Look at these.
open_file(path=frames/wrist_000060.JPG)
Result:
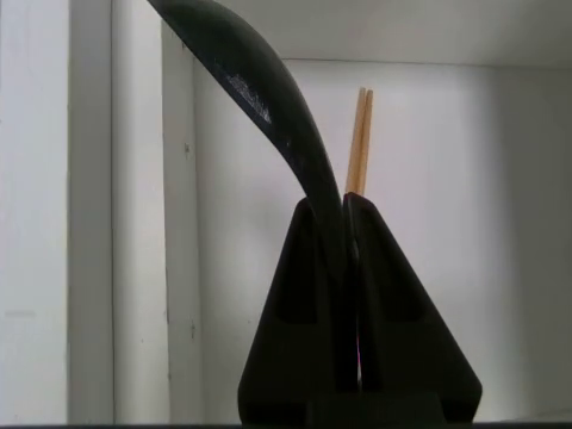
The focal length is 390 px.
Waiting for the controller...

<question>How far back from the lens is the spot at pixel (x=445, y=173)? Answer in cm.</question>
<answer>28.0 cm</answer>
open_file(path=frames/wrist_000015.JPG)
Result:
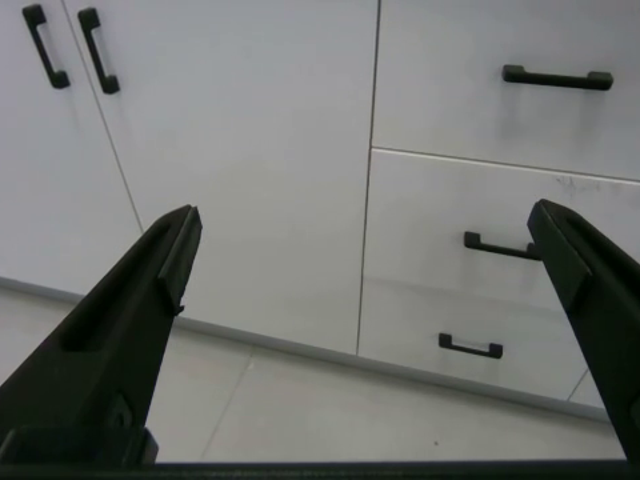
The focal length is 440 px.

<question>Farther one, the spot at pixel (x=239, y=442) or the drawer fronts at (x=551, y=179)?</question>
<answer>the spot at pixel (x=239, y=442)</answer>
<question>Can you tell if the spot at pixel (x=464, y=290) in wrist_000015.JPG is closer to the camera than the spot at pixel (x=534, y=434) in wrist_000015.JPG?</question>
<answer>yes</answer>
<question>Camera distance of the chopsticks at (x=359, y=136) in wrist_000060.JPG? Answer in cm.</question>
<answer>27.8 cm</answer>
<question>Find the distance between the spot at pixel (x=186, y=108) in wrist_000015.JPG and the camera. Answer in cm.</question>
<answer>58.0 cm</answer>
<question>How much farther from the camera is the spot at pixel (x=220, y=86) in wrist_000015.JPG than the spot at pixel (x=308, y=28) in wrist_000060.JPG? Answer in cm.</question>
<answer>30.1 cm</answer>
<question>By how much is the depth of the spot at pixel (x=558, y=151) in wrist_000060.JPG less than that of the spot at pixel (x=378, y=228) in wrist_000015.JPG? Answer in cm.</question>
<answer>32.9 cm</answer>
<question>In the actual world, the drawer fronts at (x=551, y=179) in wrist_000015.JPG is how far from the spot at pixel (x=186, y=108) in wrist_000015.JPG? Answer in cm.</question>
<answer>46.2 cm</answer>
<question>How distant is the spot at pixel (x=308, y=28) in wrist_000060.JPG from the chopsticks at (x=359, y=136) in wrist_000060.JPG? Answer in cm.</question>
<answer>8.0 cm</answer>
